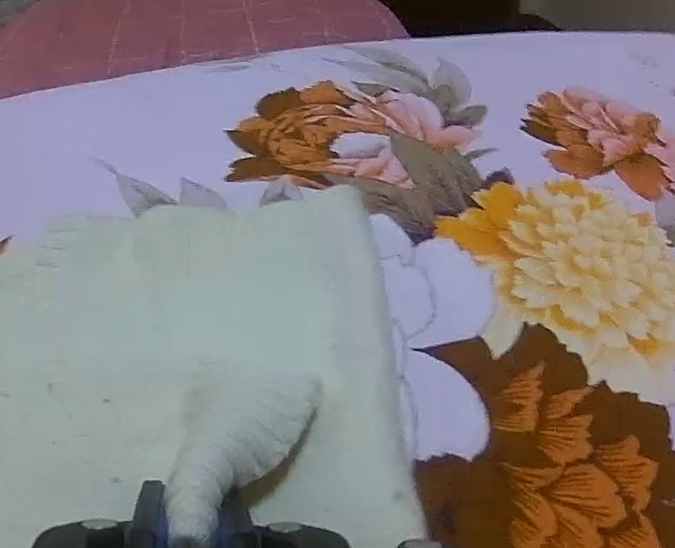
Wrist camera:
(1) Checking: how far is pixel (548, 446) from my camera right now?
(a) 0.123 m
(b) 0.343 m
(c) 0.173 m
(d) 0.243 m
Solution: c
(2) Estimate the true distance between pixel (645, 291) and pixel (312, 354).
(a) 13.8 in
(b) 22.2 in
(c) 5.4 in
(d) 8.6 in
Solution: c
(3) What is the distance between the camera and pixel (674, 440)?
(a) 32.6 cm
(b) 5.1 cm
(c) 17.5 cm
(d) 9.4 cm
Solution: c
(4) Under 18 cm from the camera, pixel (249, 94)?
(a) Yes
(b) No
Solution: b
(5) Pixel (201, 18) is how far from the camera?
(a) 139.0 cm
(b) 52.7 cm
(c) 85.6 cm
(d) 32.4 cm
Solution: a
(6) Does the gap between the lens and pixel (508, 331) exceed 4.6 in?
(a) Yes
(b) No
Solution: a
